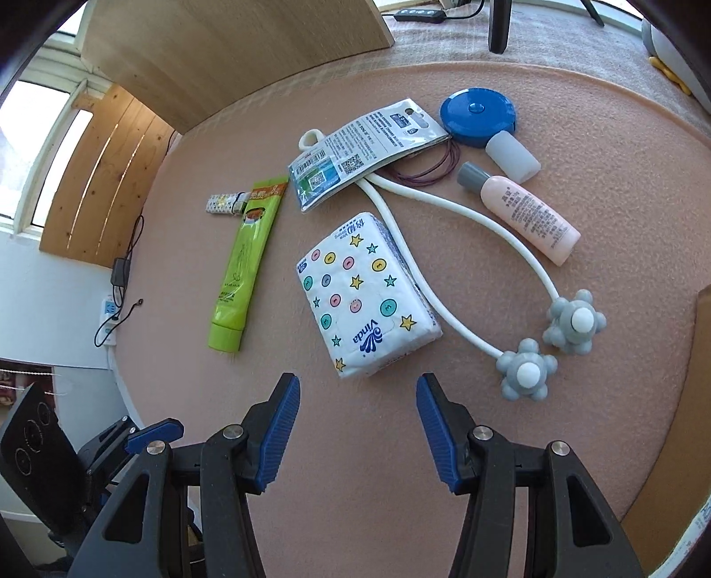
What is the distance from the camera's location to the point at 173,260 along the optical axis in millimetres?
322

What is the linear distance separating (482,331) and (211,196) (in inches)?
12.06

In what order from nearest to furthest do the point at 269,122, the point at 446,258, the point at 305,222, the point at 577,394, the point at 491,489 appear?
the point at 491,489, the point at 577,394, the point at 446,258, the point at 305,222, the point at 269,122

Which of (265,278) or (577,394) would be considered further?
(265,278)

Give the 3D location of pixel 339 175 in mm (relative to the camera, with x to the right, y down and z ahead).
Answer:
(-11, -83, 157)

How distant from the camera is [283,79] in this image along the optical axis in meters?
0.270

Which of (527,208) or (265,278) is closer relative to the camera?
(527,208)

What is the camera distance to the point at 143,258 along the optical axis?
41.6cm

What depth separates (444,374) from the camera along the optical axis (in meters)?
0.134

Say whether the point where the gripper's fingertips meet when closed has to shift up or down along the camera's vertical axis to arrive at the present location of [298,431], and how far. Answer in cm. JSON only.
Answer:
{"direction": "down", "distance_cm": 5.0}

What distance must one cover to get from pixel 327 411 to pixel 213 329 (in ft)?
0.368

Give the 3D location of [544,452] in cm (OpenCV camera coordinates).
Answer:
(6.0, 4.6, 6.4)

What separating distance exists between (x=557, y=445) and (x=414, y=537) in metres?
0.118

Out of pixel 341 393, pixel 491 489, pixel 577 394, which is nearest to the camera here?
pixel 491 489

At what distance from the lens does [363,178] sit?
0.161m

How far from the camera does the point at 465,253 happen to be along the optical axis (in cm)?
13.6

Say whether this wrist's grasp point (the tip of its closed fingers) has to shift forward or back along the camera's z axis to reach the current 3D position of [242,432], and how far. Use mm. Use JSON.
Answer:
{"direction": "back", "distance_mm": 55}

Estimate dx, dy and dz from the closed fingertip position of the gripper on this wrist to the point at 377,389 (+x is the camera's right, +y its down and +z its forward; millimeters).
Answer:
(11, 9, 21)

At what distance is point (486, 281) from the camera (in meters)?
0.129

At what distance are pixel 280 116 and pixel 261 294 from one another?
21.2 centimetres

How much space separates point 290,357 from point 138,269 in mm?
484

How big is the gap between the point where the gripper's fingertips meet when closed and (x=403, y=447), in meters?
0.049

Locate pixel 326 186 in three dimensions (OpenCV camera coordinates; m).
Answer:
(-0.019, -0.077, 0.160)

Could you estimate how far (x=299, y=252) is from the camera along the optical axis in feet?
0.637

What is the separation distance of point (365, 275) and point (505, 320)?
0.073 meters

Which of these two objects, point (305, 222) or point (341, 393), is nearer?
point (341, 393)

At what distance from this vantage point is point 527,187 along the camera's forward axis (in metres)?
0.121
